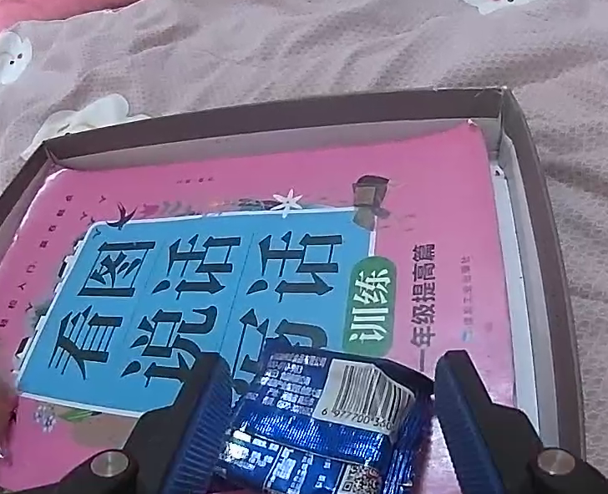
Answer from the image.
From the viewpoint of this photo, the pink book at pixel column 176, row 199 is 28.6 cm away.
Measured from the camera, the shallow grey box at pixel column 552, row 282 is 16.9 cm away.
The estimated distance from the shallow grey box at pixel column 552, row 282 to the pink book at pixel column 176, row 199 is 20.4 cm.
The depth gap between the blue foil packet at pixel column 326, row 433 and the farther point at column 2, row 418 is 5.0 cm.
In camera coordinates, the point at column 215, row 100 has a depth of 35.1 cm.
